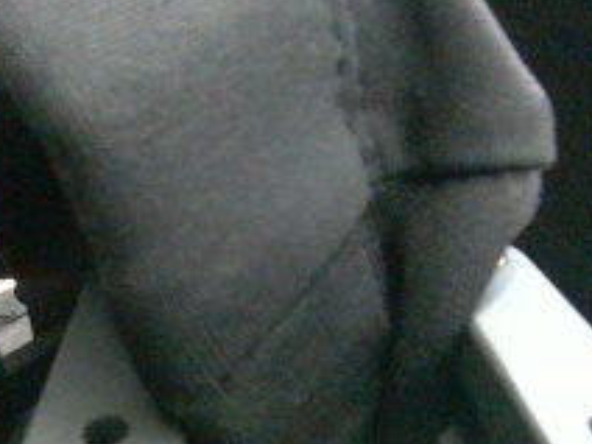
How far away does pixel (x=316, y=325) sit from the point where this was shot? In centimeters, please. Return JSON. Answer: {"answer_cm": 6.6}
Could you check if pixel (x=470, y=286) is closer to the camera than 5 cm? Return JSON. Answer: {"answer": false}
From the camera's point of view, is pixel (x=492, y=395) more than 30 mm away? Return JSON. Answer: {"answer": true}
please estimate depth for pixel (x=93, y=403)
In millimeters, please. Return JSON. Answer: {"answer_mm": 59}
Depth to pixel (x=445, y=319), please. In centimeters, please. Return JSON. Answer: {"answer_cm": 7.0}
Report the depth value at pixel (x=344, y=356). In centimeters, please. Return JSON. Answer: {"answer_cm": 6.8}
